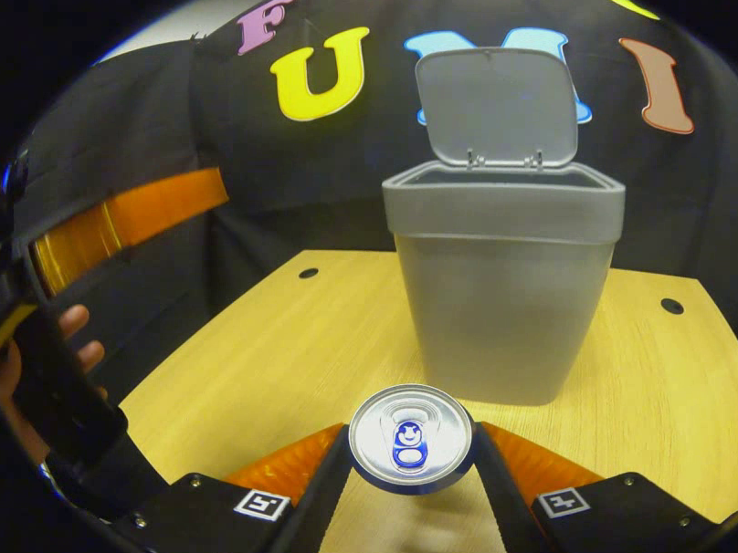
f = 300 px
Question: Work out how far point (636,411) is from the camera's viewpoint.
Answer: The distance from the camera to point (636,411) is 20.6 cm.

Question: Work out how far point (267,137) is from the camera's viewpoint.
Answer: The distance from the camera to point (267,137) is 72.4 cm.

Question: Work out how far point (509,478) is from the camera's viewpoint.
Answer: The distance from the camera to point (509,478) is 7.2 cm.

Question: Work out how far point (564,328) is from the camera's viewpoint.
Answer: The distance from the camera to point (564,328) is 21.0 cm.

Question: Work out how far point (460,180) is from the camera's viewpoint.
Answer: The distance from the camera to point (460,180) is 33.5 cm.

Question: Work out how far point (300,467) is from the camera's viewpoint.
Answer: The distance from the camera to point (300,467) is 9.5 cm.

